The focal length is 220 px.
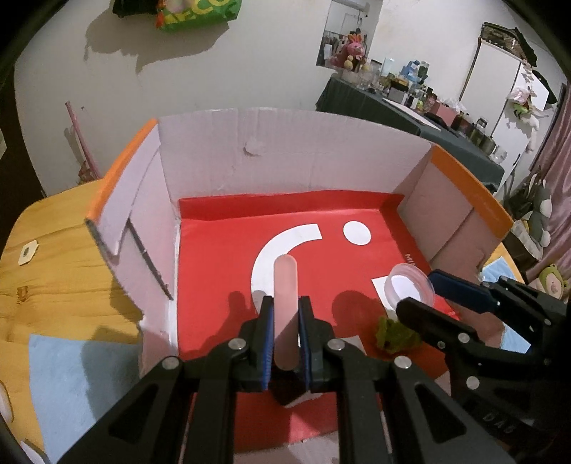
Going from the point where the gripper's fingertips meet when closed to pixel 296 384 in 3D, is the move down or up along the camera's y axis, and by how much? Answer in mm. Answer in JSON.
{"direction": "down", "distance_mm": 43}

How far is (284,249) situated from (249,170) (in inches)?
3.04

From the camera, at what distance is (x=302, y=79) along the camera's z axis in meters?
0.888

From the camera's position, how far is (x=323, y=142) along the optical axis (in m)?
0.168

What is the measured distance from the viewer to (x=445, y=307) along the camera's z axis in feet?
0.579

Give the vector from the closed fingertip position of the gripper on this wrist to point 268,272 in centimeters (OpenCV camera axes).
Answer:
(-1.4, -1.3, 5.1)

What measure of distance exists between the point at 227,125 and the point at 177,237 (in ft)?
0.356

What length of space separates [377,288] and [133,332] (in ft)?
0.700

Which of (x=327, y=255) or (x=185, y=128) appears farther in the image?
(x=327, y=255)

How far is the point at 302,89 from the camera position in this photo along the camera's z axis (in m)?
0.936

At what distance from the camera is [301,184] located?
0.199 m

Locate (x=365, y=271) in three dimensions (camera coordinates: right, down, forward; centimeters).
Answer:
(7.5, 2.3, 19.6)

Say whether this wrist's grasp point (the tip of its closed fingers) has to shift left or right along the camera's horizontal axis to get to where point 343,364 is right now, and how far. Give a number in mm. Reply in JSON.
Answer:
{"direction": "right", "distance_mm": 20}

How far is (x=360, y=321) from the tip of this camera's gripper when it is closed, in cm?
7.5

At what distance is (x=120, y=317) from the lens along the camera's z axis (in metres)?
0.137

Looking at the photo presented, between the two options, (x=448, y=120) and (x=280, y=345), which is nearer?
(x=280, y=345)

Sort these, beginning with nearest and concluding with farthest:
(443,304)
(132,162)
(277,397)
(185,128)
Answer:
1. (132,162)
2. (277,397)
3. (185,128)
4. (443,304)

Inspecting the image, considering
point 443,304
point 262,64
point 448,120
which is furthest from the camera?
point 448,120

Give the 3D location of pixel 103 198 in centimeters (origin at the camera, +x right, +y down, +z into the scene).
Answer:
(-6.9, -1.8, 6.0)

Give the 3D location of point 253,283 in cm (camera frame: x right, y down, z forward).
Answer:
(-2.6, 2.9, 17.3)

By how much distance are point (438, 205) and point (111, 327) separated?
34.3 cm

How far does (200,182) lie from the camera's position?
6.87 inches

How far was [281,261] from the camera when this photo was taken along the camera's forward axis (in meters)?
0.118

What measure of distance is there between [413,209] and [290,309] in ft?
0.719

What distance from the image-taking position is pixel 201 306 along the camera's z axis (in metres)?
0.153

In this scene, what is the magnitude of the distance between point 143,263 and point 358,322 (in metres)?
0.161

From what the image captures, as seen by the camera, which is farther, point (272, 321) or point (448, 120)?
point (448, 120)
